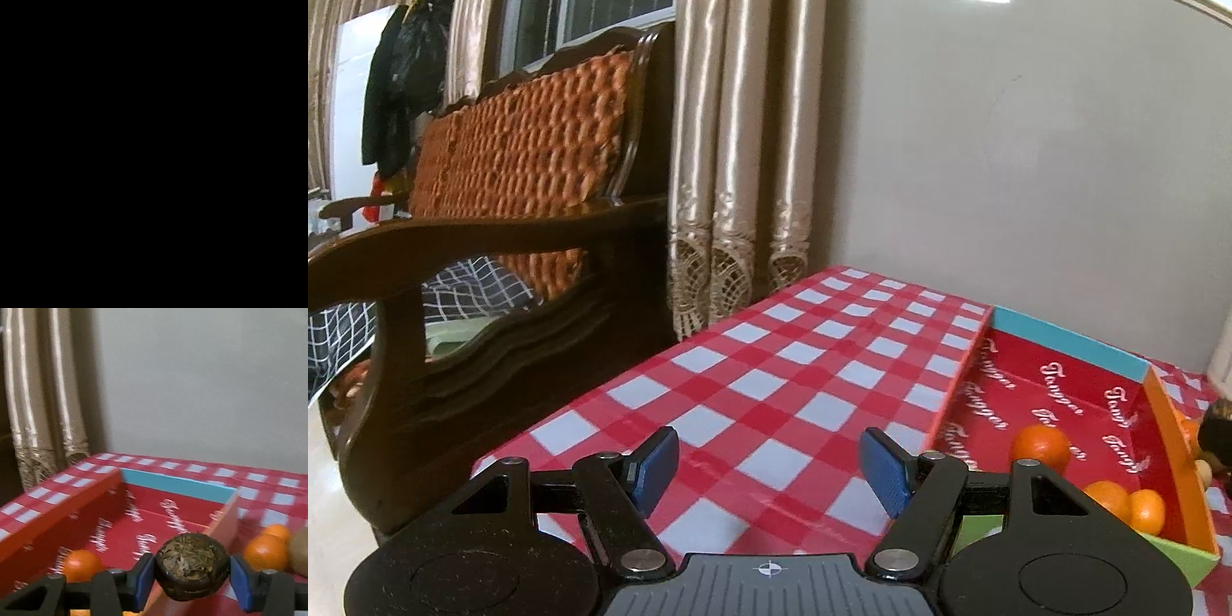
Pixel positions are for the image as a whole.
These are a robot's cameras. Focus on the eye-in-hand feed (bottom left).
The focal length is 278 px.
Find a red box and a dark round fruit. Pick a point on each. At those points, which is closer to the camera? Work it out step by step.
Red box: at (141, 518), depth ≈ 35.6 cm
Dark round fruit: at (191, 566), depth ≈ 12.1 cm
Compare the depths: 12.1 < 35.6
Answer: dark round fruit
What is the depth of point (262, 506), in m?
0.37
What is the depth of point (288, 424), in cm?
47.8
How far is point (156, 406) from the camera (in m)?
0.58
